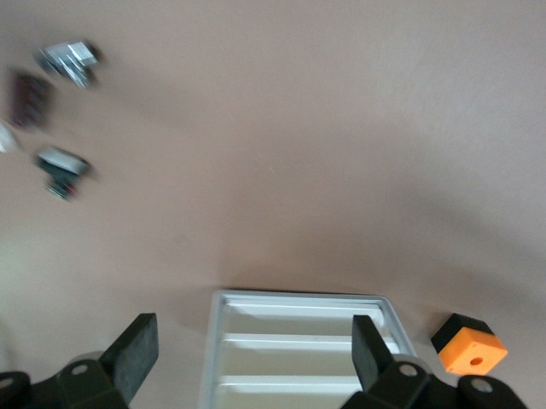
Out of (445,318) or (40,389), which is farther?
(445,318)

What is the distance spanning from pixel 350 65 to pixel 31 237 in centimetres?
50.5

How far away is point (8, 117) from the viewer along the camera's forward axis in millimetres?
401

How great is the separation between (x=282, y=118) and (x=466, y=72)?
22.5 cm

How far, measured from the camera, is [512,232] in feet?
1.652

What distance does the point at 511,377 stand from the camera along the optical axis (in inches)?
26.60

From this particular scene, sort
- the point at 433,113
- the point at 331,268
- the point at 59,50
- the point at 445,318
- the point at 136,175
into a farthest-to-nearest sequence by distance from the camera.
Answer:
the point at 445,318, the point at 331,268, the point at 136,175, the point at 433,113, the point at 59,50

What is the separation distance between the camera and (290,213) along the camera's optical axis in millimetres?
477

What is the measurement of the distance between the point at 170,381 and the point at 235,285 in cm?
28.6

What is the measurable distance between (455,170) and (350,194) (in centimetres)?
14.6

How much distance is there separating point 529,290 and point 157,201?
0.627 m

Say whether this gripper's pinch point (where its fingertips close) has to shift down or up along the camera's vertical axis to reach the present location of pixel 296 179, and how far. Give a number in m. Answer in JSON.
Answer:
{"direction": "up", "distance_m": 0.101}

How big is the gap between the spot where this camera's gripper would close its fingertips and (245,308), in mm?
375

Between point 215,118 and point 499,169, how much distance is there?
0.390 meters

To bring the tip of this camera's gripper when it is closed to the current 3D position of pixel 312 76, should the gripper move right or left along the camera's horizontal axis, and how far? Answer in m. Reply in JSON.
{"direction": "right", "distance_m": 0.054}

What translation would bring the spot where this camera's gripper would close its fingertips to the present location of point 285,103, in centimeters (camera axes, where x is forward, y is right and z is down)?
(23.9, 2.2, -19.0)

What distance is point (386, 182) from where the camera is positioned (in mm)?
457

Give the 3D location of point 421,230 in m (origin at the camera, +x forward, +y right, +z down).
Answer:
(0.497, 0.219, 0.034)

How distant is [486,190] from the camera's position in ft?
1.533

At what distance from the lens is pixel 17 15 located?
13.88 inches

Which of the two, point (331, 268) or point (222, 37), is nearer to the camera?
point (222, 37)

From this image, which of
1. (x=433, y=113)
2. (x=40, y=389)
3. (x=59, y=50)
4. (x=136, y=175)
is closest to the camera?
(x=40, y=389)

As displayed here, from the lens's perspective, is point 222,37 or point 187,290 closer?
point 222,37

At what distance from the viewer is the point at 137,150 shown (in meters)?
0.426

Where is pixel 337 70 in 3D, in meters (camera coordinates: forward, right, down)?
(0.386, 0.072, -0.162)

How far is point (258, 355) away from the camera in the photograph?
1.536 ft

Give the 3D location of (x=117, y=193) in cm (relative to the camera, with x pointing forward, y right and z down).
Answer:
(45.5, -21.9, -2.0)
